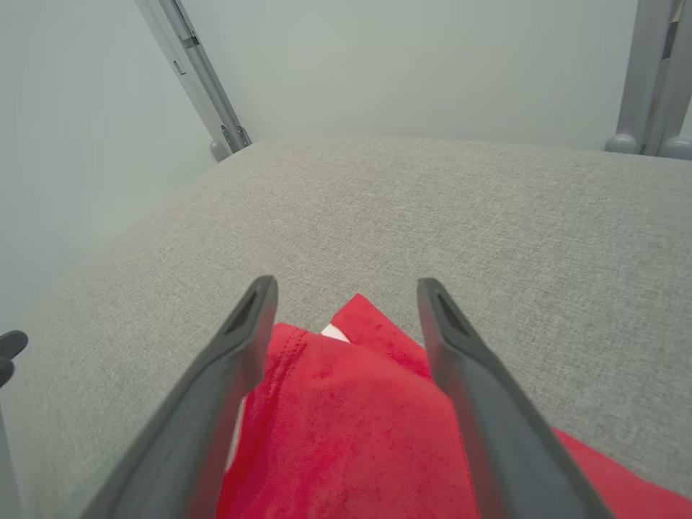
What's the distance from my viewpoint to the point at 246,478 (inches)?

Close to 5.9 inches.

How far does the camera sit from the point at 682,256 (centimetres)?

19.9 centimetres or so.

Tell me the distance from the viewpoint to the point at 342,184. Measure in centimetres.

Depth: 36.2 centimetres.

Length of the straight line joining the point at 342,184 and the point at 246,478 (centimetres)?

Best guess: 27.4 centimetres.

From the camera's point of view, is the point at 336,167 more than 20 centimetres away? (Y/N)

Y

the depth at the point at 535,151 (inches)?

Its depth is about 12.9 inches.

